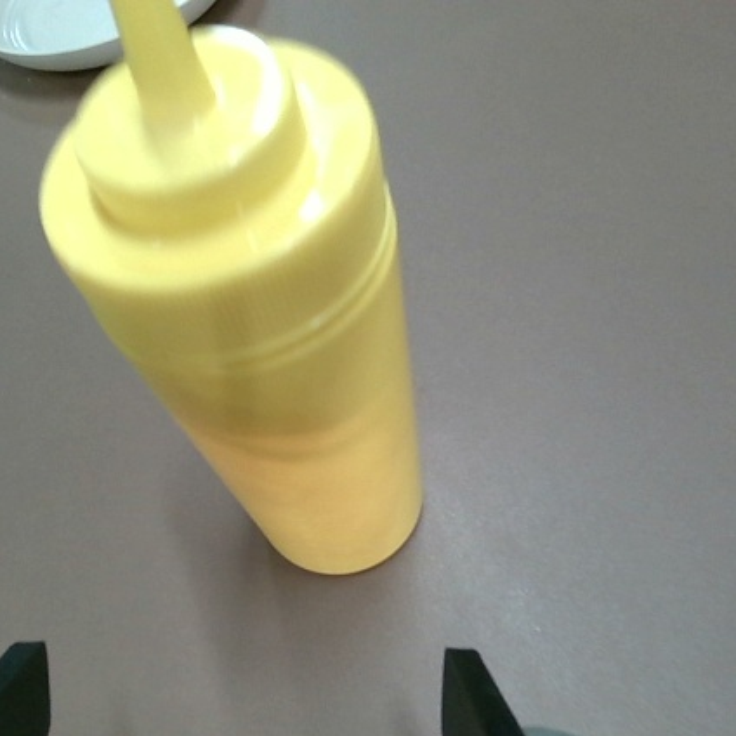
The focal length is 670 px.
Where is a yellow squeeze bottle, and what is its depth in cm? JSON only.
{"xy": [219, 217], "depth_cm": 10.0}
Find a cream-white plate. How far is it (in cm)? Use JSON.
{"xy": [61, 35], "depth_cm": 43.0}
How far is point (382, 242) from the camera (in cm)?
11.9
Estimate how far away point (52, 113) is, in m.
0.402
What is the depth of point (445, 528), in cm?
24.1
